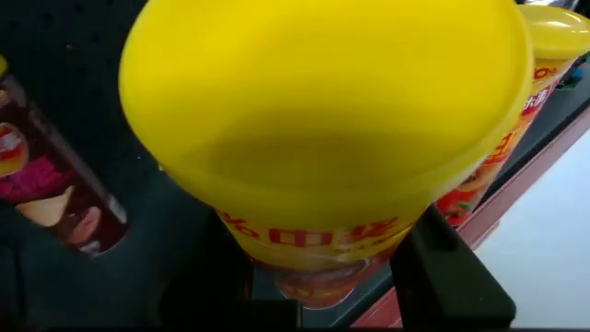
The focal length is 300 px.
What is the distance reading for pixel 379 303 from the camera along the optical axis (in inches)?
10.89

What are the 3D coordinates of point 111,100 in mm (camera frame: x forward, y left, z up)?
(323, 200, 78)

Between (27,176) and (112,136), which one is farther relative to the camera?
(112,136)

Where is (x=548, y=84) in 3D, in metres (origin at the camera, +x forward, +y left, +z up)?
(0.204, -0.173, 0.060)

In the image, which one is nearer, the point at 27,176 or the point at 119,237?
the point at 27,176

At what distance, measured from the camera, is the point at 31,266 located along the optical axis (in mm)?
310

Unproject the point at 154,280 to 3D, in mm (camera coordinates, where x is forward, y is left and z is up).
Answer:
(301, 142, -110)

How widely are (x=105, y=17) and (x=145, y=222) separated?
214 mm

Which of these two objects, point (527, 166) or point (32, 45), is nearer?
point (32, 45)

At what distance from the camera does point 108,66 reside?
305 mm

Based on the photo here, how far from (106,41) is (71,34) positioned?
28 millimetres

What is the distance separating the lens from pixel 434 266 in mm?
73

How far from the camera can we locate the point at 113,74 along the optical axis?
0.312m

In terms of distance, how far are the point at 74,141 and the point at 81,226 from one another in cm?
9.9

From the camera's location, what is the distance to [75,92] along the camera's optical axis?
30.1cm

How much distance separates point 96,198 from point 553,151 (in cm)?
55.6

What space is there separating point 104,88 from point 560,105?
0.620 m

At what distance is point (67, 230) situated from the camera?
0.917 ft

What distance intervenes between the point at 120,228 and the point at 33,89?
156mm

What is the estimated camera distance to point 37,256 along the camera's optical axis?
0.315 metres

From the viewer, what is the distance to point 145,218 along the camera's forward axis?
13.70 inches
